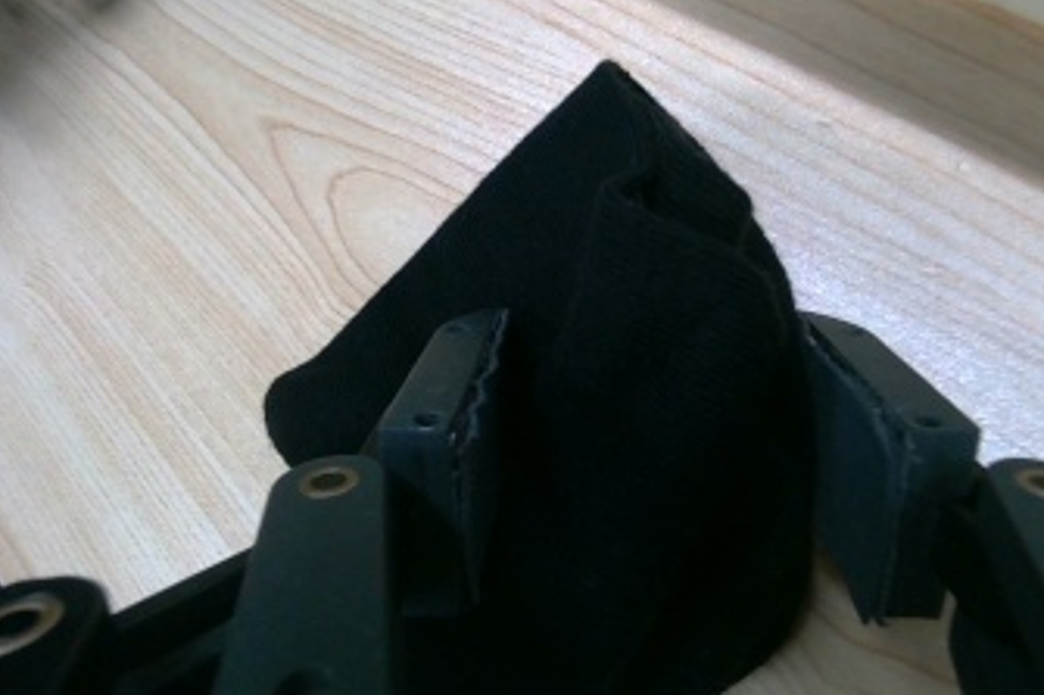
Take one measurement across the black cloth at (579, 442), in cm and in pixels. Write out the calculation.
True span ≈ 8.5 cm
Endpoints: (407, 266), (775, 643)
Apparent span = sqrt((775 - 407)^2 + (643 - 266)^2) = 527 px
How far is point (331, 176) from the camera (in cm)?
15.9
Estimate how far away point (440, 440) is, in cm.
7.0
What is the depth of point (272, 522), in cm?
6.2
